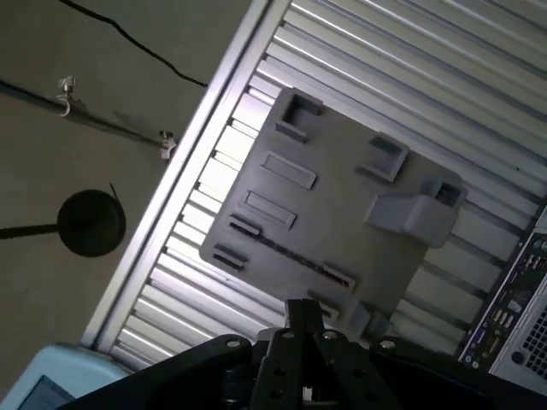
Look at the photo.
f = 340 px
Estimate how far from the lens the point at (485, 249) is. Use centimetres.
36.3 centimetres.
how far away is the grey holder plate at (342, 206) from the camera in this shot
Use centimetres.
35.8 centimetres.
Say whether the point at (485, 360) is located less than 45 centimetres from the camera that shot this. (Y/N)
Y.
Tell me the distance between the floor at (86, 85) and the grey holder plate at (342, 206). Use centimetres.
116.5 centimetres.
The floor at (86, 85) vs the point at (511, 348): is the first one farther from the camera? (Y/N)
Y.
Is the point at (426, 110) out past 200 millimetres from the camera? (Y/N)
Y.
